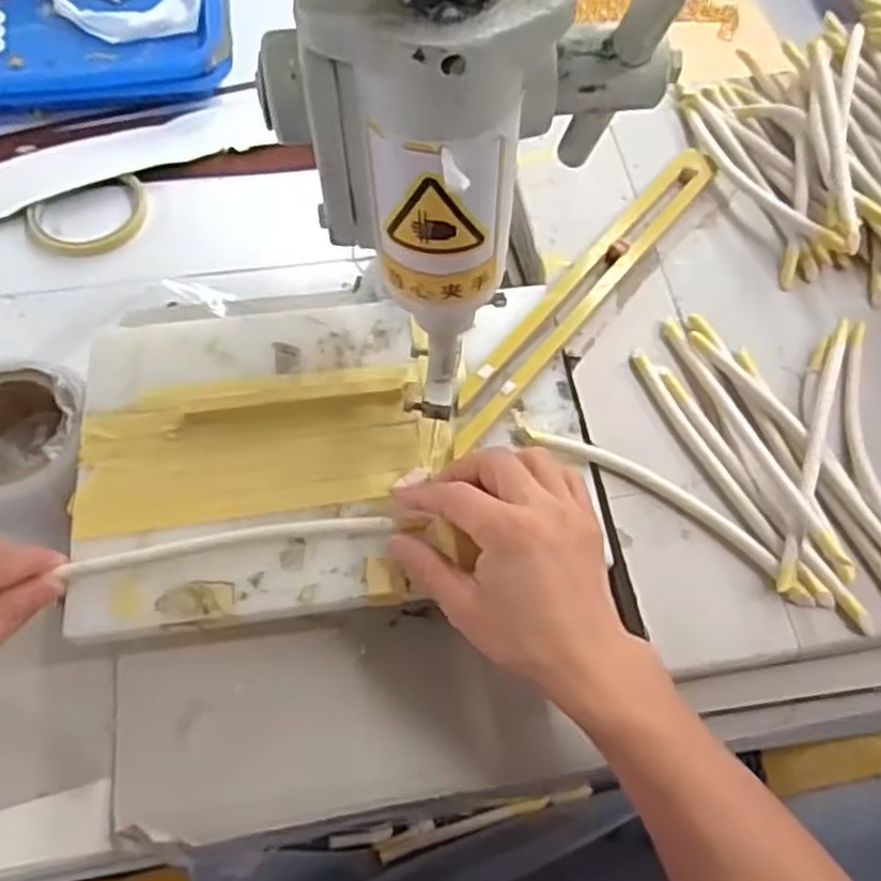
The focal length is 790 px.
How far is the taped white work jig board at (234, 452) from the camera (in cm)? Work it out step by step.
Edges: (81, 452), (449, 452)
Real span ≈ 21.8 cm
Apparent span = 449 - 81 = 368 px
Distance = focal length · real span / apparent span = 790 · 21.8 / 368 = 46.8 cm
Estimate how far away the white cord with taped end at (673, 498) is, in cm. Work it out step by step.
Edges: (521, 426), (780, 566)
Real span ≈ 16.8 cm
Apparent span = √((780 - 521)² + (566 - 426)²) = 294 px
Distance = focal length · real span / apparent span = 790 · 16.8 / 294 = 45.1 cm
